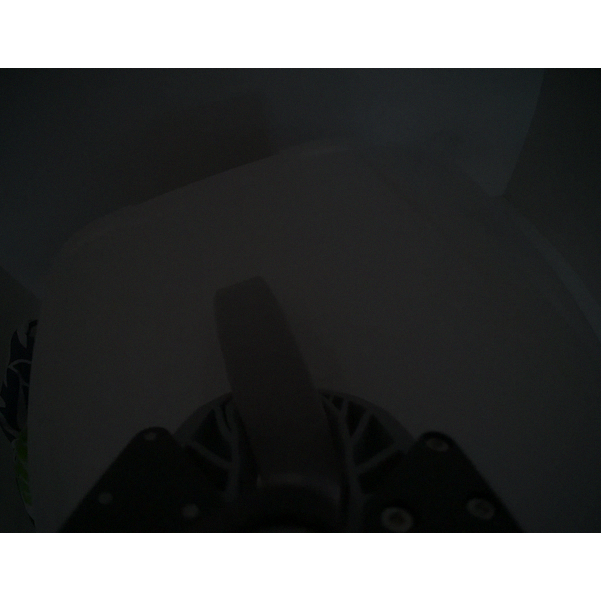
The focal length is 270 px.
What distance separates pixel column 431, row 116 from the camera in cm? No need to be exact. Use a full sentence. The depth of pixel column 431, row 116 is 37 centimeters.
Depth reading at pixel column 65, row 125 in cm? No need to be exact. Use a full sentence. Seen from the camera, pixel column 65, row 125 lies at a depth of 25 centimeters.
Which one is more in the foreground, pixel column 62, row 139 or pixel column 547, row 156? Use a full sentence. Comparing how far pixel column 62, row 139 and pixel column 547, row 156 are from the camera, the nearer is pixel column 62, row 139.
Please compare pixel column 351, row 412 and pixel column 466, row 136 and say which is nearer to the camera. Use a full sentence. Of pixel column 351, row 412 and pixel column 466, row 136, the shallower in depth is pixel column 351, row 412.
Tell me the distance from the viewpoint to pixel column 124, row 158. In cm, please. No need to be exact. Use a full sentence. The depth at pixel column 124, row 158 is 31 centimeters.
